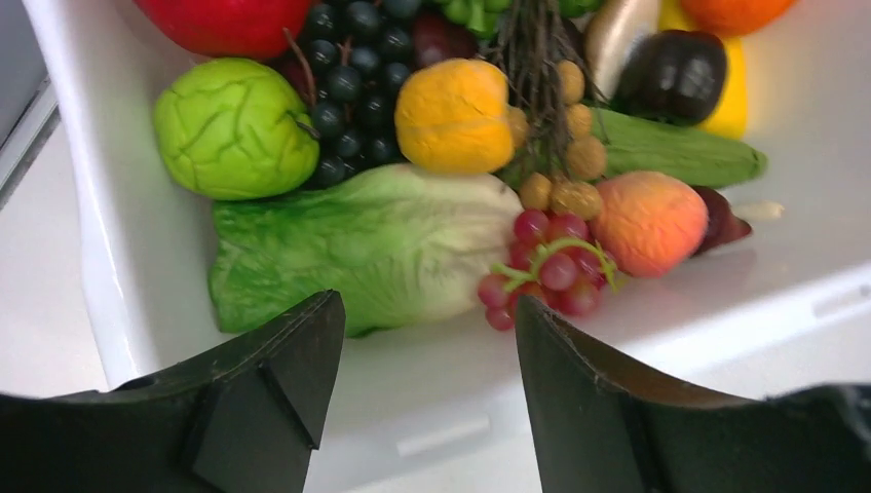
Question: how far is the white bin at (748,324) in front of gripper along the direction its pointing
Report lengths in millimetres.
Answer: Still 24 millimetres.

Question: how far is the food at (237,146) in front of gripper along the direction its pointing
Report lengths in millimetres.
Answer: Still 72 millimetres.

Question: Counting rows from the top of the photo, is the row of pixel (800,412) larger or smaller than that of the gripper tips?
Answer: The row number is larger for pixel (800,412).

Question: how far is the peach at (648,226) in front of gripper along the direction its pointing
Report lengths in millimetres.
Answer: Still 82 millimetres.

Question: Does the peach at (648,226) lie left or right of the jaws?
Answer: Pretty sure it's right.

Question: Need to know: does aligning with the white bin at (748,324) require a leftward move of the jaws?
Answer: no

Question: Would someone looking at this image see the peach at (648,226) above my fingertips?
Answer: Yes.

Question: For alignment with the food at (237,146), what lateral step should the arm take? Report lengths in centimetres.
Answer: Something like 8.3 centimetres left.

